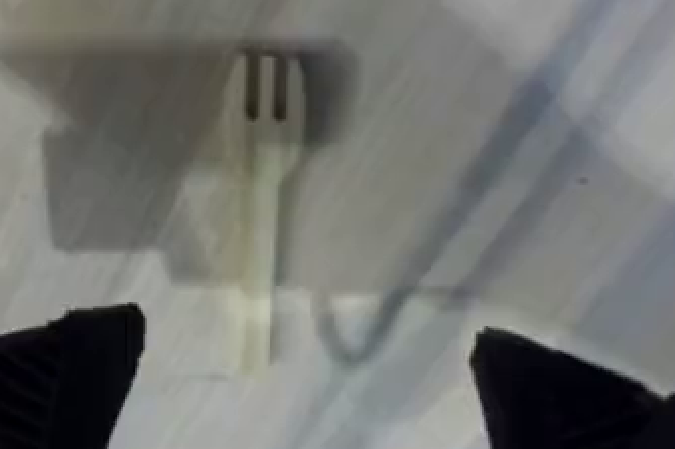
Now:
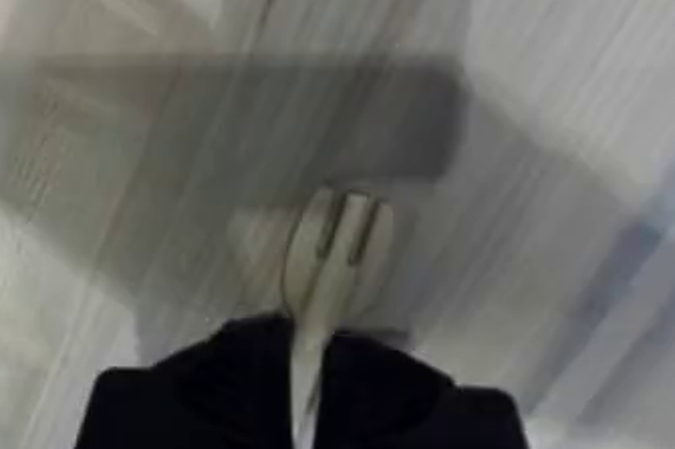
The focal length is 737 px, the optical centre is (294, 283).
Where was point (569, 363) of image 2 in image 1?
[460, 226]
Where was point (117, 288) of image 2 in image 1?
[76, 130]
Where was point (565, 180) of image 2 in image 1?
[461, 59]
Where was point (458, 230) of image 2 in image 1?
[371, 97]
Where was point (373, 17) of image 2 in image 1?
out of view
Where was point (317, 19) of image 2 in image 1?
out of view
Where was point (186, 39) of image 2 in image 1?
out of view
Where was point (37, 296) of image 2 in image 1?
[4, 133]
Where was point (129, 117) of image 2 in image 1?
out of view
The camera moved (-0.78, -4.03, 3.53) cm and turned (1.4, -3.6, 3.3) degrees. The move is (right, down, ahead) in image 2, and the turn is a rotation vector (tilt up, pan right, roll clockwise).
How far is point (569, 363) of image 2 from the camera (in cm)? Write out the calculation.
Match in image 1: (460, 226)
Lens distortion: small
Without the rotation = (460, 226) rotated by (-1.4, 3.6, -3.3) degrees = (506, 232)
Parallax in y = 232 − 363 = -131 px
Pixels from centre = 232 − 283 = -51 px
Depth = (focal length × move down − pixels from centre × move ahead) / parallax = (737 × (-4.03) − (-51) × 3.53) / (-131) = (-2970.11 − (-180.03)) / (-131) = -2790.08 / (-131) = 21.3 cm
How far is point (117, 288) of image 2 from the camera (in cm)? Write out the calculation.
Match in image 1: (76, 130)
Lens distortion: small
Without the rotation = (76, 130) rotated by (-1.4, 3.6, -3.3) degrees = (119, 162)
Parallax in y = 162 − 288 = -126 px
Pixels from centre = 162 − 283 = -121 px
Depth = (focal length × move down − pixels from centre × move ahead) / parallax = (737 × (-4.03) − (-121) × 3.53) / (-126) = (-2970.11 − (-427.13)) / (-126) = -2542.98 / (-126) = 20.2 cm
